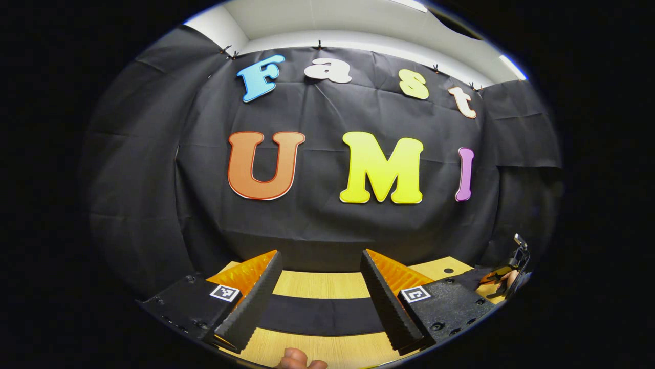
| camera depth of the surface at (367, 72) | 0.622 meters |
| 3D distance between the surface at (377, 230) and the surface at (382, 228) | 0.020 meters |
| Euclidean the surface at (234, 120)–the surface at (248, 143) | 0.179 meters |
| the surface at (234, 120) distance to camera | 0.600 meters |
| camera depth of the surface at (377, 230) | 0.585 meters |
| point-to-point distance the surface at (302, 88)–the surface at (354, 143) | 0.387 meters |
